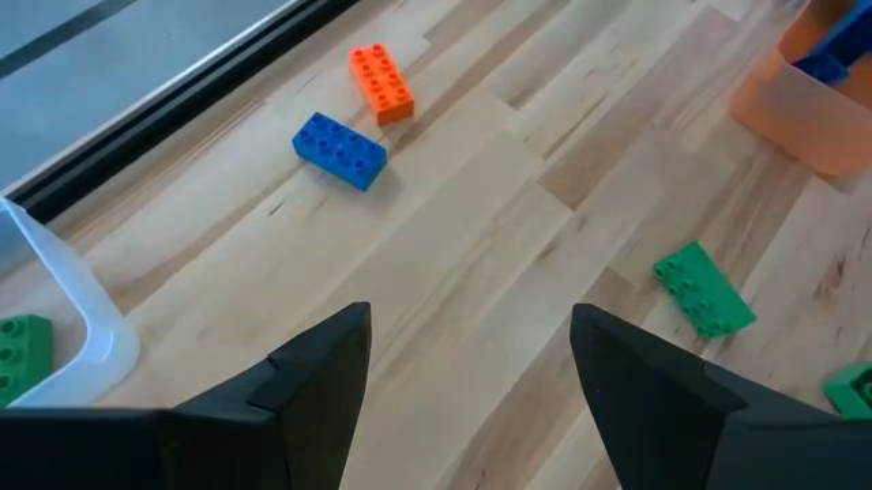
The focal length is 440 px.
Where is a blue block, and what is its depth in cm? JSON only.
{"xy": [334, 147], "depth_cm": 32.6}
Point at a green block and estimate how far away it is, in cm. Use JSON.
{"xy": [718, 313], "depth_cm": 29.1}
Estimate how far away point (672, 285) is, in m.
0.314
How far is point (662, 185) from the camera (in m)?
0.356
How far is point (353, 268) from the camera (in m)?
0.312
